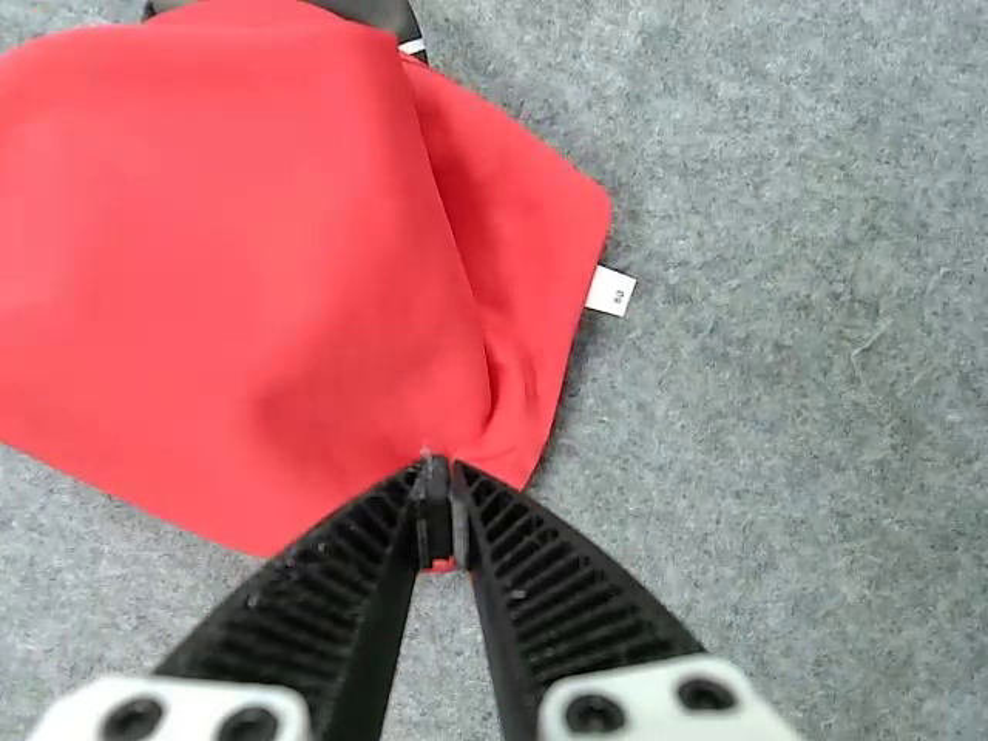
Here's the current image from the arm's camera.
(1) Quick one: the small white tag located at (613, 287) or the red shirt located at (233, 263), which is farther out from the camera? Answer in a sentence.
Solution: Of the red shirt located at (233, 263) and the small white tag located at (613, 287), the one sitting further away is the small white tag.
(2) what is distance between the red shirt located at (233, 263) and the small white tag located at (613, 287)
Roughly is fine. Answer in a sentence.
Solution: The direct distance between the red shirt located at (233, 263) and the small white tag located at (613, 287) works out to 128 mm.
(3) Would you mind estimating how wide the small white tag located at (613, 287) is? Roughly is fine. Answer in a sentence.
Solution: The true width of the small white tag located at (613, 287) is 15 mm.
